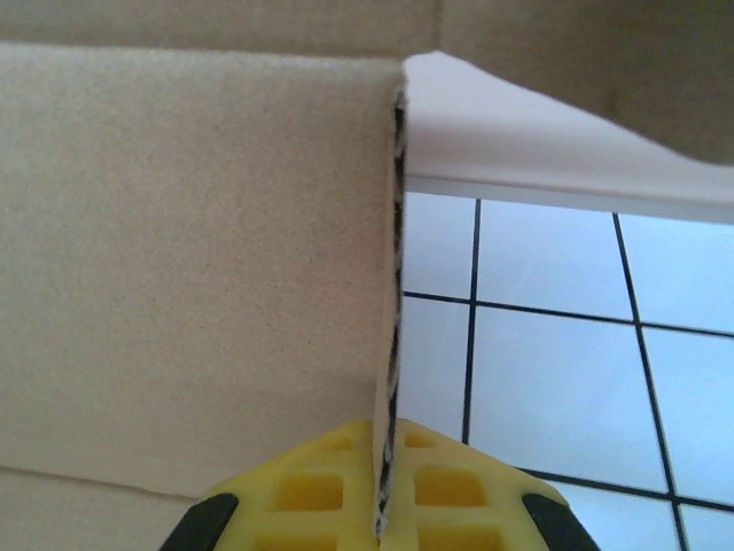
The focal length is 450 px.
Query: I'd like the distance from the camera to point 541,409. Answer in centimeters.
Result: Depth: 24.5 cm.
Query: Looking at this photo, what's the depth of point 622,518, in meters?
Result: It's roughly 0.212 m from the lens.
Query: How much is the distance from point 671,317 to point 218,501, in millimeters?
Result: roughly 299 mm
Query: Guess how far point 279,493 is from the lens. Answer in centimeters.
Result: The camera is 6.7 cm from point 279,493.
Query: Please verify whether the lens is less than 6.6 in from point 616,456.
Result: no
